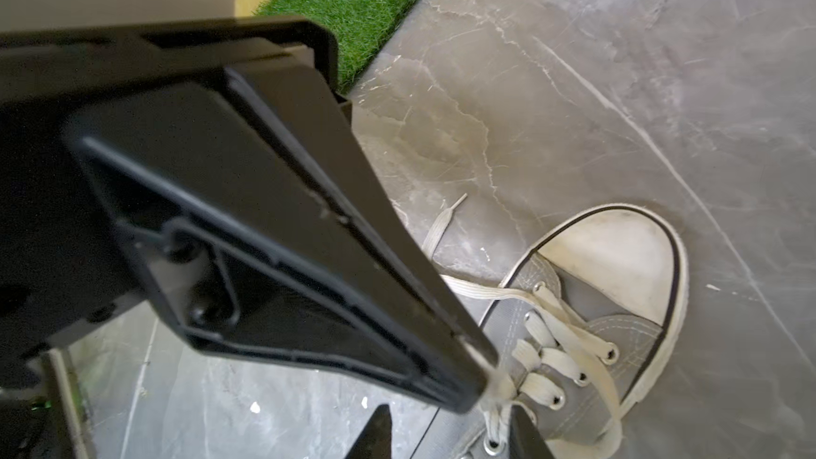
The sneaker is located 0.095 m from the end effector's fingertips.
